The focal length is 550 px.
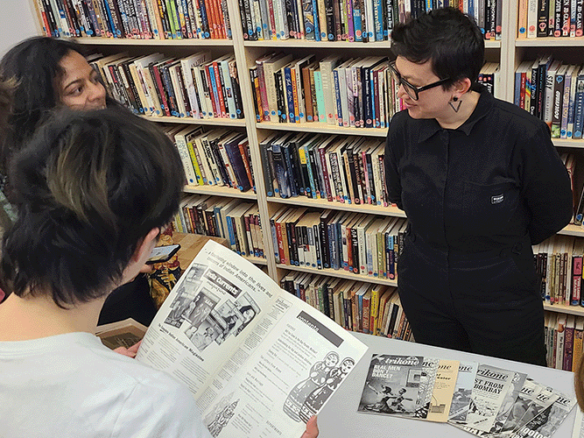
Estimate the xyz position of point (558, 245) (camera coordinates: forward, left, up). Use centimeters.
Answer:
(204, -102, -10)

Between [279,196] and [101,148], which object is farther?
[279,196]

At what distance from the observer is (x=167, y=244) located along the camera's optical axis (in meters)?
2.51

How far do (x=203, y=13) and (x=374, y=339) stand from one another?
148cm

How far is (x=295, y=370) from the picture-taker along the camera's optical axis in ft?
3.28

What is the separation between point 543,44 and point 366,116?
2.24 ft

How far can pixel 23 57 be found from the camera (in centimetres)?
172

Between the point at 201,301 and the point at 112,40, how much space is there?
5.76ft

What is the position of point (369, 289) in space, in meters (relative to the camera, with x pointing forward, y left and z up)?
(2.53, -0.36, -0.33)

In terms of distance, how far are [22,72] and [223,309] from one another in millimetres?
1113

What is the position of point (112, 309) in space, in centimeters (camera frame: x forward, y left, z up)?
(208, 66, -34)

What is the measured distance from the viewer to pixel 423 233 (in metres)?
1.56

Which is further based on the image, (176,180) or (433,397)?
(433,397)

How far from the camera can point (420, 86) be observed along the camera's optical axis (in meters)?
1.38

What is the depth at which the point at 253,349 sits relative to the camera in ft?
3.48

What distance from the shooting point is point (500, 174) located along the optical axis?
1405 mm

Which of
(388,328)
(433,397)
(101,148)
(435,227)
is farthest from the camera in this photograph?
(388,328)

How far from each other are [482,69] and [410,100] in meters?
0.62

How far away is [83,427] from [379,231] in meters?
1.73

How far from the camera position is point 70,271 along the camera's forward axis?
0.74 m

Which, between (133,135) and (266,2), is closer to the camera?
(133,135)

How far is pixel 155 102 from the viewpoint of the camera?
2506 millimetres

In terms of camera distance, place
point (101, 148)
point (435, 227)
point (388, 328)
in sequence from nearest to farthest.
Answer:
1. point (101, 148)
2. point (435, 227)
3. point (388, 328)
